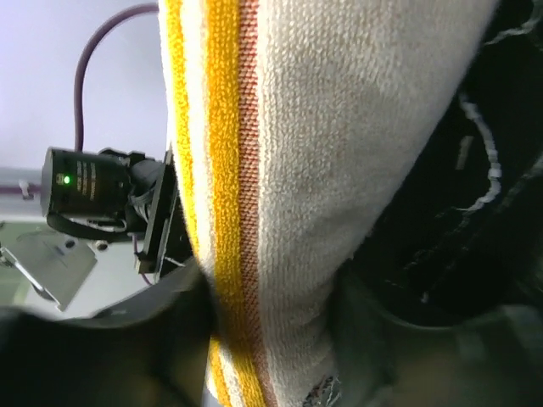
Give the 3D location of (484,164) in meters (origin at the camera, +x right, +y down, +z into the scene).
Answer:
(0.065, -0.013, 0.102)

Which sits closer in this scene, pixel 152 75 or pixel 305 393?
pixel 305 393

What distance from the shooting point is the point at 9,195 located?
30.5cm

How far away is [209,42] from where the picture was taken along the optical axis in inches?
2.97

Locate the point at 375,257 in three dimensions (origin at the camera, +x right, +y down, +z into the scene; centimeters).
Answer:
(4.6, 2.3, 15.2)

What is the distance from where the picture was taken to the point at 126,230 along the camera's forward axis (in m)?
0.319

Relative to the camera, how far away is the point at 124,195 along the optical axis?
0.279 m

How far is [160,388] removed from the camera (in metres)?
0.068

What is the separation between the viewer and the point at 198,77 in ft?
0.262

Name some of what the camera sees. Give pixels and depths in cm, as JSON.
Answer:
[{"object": "cloth", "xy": [297, 169], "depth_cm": 8.3}]

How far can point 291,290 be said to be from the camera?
0.098 metres

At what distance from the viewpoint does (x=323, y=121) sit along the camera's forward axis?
0.258ft

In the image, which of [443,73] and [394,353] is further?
[443,73]

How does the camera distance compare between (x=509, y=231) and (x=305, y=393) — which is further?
(x=305, y=393)

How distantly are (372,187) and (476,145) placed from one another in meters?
0.041

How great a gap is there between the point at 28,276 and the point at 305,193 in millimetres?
878

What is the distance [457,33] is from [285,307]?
0.281 ft
